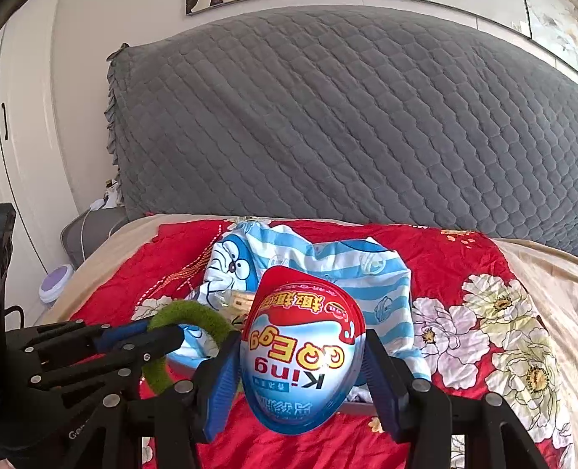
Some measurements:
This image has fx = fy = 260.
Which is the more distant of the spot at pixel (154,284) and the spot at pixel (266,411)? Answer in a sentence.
My answer is the spot at pixel (154,284).
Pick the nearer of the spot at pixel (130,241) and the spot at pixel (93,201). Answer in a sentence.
The spot at pixel (130,241) is nearer.
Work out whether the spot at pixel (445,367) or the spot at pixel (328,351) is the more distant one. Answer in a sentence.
The spot at pixel (445,367) sits farther back.
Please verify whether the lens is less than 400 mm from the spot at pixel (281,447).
Yes.
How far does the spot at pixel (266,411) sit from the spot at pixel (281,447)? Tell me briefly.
Close to 197 mm.
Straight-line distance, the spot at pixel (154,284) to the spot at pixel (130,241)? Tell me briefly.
Straight line: 240 mm.
